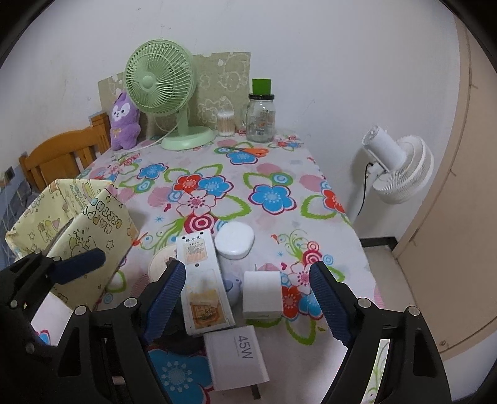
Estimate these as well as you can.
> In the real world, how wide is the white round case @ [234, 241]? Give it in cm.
4.9
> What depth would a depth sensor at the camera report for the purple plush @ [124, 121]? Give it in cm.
48.7
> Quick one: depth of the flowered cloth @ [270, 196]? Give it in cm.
32.8
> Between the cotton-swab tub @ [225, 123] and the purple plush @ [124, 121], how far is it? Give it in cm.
34.8
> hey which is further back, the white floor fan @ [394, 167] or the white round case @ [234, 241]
white floor fan
